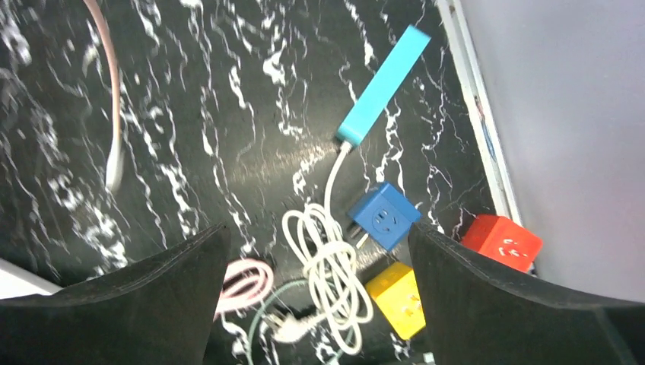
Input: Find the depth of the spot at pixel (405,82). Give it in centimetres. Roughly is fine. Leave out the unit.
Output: 44
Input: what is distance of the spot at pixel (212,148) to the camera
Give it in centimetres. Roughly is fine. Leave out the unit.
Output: 42
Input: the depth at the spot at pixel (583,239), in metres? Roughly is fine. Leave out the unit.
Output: 0.39
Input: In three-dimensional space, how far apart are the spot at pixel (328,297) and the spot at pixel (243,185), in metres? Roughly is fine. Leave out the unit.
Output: 0.18
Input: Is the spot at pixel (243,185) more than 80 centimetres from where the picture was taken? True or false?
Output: False
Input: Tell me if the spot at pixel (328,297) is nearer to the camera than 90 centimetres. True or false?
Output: True
